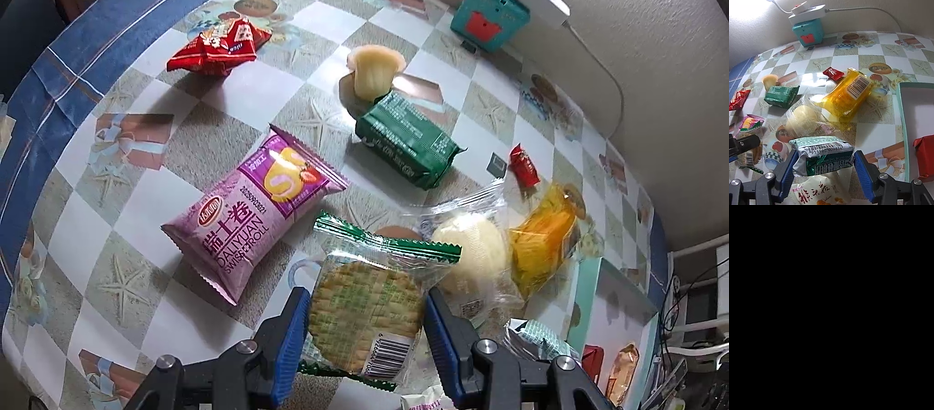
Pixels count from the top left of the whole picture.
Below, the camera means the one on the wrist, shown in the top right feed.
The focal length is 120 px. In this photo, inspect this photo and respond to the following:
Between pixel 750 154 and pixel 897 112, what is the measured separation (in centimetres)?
24.6

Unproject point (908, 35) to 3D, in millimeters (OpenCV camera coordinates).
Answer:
(250, -229, 298)

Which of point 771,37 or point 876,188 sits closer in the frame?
point 876,188

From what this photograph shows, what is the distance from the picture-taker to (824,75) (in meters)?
0.276

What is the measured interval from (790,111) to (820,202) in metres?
0.149

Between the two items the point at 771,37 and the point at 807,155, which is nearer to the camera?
the point at 807,155

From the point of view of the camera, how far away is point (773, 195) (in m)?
0.052

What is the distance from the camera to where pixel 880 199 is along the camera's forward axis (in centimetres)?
5.4

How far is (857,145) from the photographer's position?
17.8cm

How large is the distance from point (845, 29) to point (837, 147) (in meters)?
0.404

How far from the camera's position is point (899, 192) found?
55 mm

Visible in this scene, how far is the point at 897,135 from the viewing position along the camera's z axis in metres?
0.171

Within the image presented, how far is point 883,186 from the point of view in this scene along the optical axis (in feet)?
0.200

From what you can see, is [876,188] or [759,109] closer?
[876,188]

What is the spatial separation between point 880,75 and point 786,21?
0.380 m

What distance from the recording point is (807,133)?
17.1cm

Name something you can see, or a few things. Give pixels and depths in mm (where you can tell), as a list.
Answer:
- red pack (929, 156)
- white pack (820, 196): 129 mm
- green pack (823, 154): 98 mm

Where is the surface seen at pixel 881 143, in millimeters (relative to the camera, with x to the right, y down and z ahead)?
(80, 62, 171)
